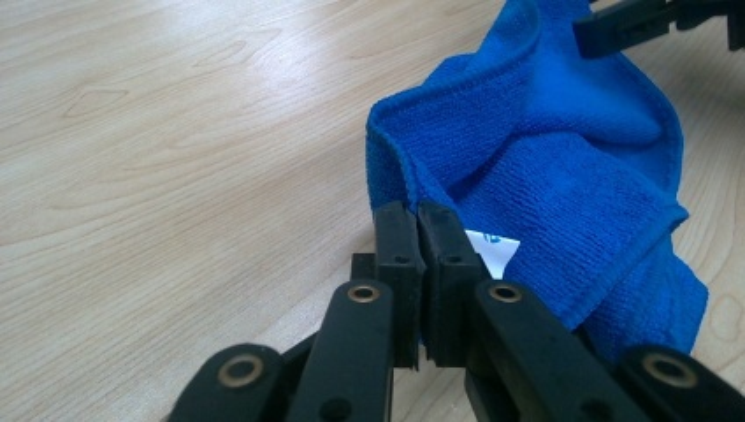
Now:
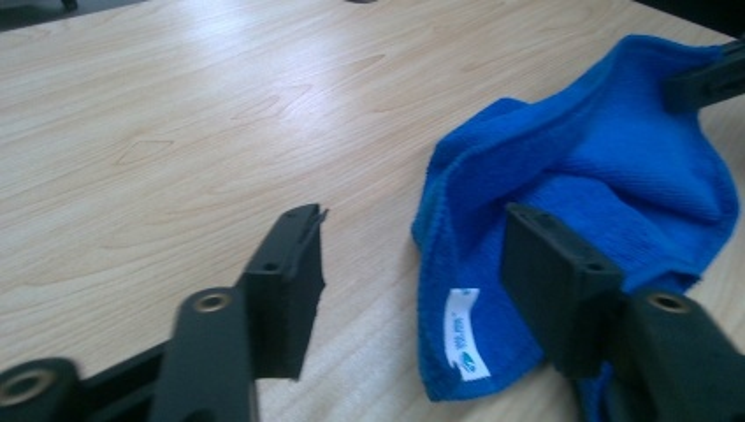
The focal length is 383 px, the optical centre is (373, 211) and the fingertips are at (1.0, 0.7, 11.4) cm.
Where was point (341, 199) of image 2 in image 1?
[315, 152]
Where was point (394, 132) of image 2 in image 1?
[371, 81]
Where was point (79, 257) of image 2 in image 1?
[25, 219]
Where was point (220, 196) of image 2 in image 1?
[182, 150]
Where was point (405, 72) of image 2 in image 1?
[383, 16]
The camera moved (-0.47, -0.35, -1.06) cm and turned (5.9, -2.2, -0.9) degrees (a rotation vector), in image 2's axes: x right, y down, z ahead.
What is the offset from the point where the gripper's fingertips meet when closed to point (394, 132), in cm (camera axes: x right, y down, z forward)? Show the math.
Match in image 1: (371, 81)
Lens distortion: small
With the camera's turn undone = (371, 81) rotated by (-5.9, 2.2, 0.9) degrees = (387, 124)
Disparity in y = 124 - 132 = -8 px, too small to triangulate
Depth ≈ 24.3 cm
Right of the camera = (x - centre x) · depth / focal length = (394 - 373) · 24.3 / 383 = 1.3 cm
Down from the camera = (y - centre y) · depth / focal length = (132 - 211) · 24.3 / 383 = -5.0 cm
From the fingertips = (right, down, depth) - fingertips = (1.3, -5.0, 24.3) - (1.0, 0.7, 11.4) = (0.3, -5.7, 12.9) cm
Between the fingers? no
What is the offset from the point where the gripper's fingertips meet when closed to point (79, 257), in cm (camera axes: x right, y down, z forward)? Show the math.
Match in image 1: (25, 219)
Lens distortion: small
With the camera's turn undone = (25, 219) rotated by (-5.9, 2.2, 0.9) degrees = (48, 253)
Disparity in x = 48 - 79 = -31 px
Pixels from centre = 48 - 373 = -325 px
Depth = (focal length · move right - pixels from centre · move ahead) / disparity = (383 · (-0.47) - (-325) · (-1.06)) / (-31) = (-180.01 - 344.5) / (-31) = -524.51 / (-31) = 16.9 cm
Right of the camera = (x - centre x) · depth / focal length = (79 - 373) · 16.9 / 383 = -13.0 cm
Down from the camera = (y - centre y) · depth / focal length = (257 - 211) · 16.9 / 383 = 2.0 cm
From the fingertips = (right, down, depth) - fingertips = (-13.0, 2.0, 16.9) - (1.0, 0.7, 11.4) = (-14.0, 1.3, 5.5) cm
Between the fingers? no
